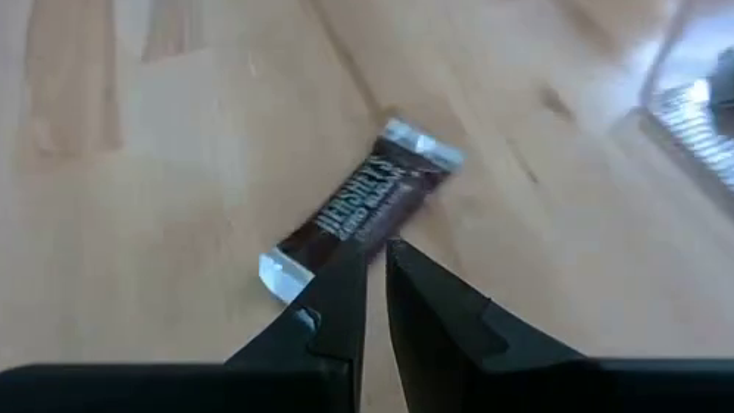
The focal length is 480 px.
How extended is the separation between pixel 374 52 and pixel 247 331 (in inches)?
5.26

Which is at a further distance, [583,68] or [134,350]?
[583,68]

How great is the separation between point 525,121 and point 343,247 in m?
0.093

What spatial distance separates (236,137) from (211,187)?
0.025 meters

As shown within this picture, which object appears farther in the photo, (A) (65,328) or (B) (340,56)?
(B) (340,56)

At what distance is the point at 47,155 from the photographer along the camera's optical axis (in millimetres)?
181

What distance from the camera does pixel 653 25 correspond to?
225 millimetres

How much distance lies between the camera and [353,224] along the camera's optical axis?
0.158 metres

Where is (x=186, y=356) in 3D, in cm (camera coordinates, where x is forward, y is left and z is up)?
(14.0, 5.3, -4.4)

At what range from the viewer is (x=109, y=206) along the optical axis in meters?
0.168

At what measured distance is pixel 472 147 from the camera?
0.184 metres

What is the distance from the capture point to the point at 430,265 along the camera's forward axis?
0.093m

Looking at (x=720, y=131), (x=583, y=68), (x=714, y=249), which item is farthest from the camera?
(x=583, y=68)

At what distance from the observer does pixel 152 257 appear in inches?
6.19

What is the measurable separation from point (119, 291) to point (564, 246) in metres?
0.145

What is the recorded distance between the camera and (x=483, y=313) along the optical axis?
0.073 meters

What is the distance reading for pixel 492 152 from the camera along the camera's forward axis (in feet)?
0.599

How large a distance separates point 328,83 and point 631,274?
0.436 ft

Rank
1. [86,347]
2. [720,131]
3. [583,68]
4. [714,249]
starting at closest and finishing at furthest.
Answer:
[86,347], [714,249], [720,131], [583,68]

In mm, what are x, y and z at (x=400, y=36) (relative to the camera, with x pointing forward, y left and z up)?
(220, -16, 79)

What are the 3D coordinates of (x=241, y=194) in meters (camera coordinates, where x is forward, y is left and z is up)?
(0.171, 0.045, 0.004)

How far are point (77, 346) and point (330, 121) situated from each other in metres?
0.117

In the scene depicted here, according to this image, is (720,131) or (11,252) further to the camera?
(720,131)
